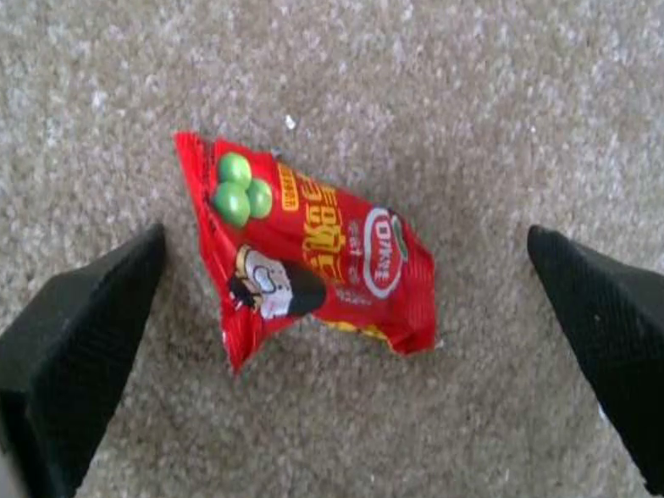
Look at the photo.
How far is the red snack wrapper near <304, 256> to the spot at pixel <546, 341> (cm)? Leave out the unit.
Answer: 8.1
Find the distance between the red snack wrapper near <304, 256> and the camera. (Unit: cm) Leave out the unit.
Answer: 10.7
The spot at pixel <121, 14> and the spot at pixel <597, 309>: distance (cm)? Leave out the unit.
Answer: 12.9
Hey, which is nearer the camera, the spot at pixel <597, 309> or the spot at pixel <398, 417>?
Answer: spot at pixel <597, 309>
